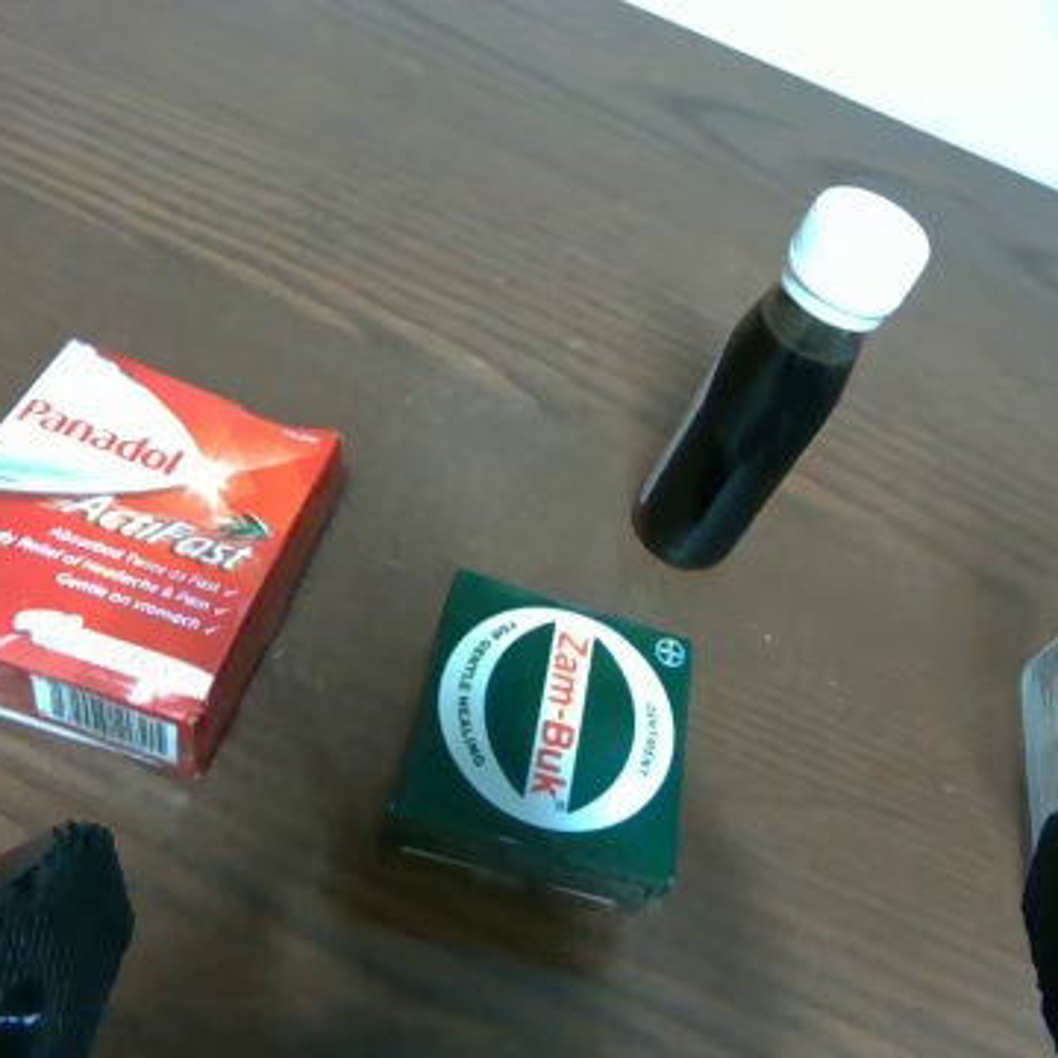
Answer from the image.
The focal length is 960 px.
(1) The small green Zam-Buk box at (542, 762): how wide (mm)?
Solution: Looks like 61 millimeters.
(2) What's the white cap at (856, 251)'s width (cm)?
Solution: roughly 2.9 centimeters
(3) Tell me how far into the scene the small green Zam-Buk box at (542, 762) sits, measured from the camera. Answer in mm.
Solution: Around 209 millimeters.
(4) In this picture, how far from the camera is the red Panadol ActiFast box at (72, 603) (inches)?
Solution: It's roughly 7.7 inches from the lens.
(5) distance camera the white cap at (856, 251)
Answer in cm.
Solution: 21.8 centimeters.
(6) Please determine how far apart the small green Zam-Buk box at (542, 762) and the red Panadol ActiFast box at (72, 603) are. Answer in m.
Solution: Somewhere around 0.104 meters.
